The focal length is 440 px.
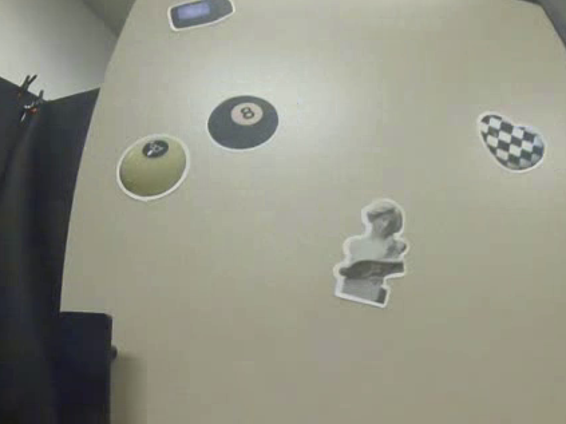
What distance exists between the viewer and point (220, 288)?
19.7 cm

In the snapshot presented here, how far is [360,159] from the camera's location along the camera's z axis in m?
0.218

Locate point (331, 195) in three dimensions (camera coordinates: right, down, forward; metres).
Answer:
(0.024, -0.010, 0.211)

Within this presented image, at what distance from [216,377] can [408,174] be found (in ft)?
0.482

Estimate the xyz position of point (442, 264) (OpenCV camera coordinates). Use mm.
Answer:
(74, 25, 189)

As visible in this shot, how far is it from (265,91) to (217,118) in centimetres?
3.4

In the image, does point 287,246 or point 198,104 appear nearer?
point 287,246

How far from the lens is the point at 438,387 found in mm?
164

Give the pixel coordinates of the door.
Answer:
(355, 363)

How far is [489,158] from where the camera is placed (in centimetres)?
21.0

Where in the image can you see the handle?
(86, 389)

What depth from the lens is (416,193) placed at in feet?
0.676

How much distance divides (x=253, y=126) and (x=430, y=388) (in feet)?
0.583

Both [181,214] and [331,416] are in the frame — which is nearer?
[331,416]

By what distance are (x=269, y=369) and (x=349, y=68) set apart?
19.9cm

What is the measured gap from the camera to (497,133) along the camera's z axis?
0.711 ft

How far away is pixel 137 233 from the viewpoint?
21.7 cm

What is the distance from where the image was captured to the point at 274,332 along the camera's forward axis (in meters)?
0.184
